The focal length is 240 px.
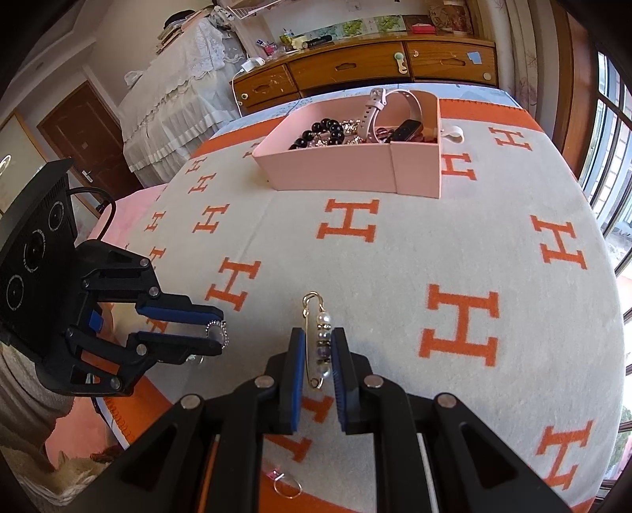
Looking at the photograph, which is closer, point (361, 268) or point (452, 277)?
point (452, 277)

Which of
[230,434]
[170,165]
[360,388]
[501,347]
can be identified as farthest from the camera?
[170,165]

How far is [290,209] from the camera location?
217 mm

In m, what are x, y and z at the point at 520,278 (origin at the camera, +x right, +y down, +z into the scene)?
(0.128, 0.004, 0.113)

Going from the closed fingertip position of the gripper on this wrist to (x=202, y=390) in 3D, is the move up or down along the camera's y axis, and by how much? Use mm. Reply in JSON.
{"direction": "down", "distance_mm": 51}

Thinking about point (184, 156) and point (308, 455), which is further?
point (184, 156)

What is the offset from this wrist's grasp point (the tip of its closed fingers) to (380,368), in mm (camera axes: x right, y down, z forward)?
(33, 16, -8)

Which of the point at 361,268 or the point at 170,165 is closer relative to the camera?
the point at 361,268

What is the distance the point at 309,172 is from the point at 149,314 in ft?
0.561

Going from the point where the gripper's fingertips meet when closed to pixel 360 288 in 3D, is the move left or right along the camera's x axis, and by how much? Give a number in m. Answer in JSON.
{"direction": "right", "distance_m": 0.026}

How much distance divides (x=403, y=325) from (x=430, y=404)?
0.064m

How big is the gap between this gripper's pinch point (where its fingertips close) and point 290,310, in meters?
0.038

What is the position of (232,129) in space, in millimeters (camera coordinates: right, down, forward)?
(-196, -329, 463)

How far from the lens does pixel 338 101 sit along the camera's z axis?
238 mm

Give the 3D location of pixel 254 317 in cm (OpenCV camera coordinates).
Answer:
(-4.5, 3.3, 16.7)

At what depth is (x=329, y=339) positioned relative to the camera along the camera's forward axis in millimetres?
128

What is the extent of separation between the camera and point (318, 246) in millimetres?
181

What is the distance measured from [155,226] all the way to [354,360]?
384 millimetres

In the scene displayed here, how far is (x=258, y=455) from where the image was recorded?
0.166 feet

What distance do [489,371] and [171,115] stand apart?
66.16 inches

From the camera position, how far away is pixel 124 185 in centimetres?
215.8

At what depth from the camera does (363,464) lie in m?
0.094

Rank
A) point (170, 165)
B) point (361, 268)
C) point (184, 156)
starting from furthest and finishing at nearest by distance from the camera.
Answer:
point (170, 165)
point (184, 156)
point (361, 268)

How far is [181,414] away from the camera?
0.187 feet

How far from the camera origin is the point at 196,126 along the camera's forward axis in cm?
106.4

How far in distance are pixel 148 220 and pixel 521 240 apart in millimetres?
518

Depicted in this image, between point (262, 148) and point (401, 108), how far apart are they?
0.164 m
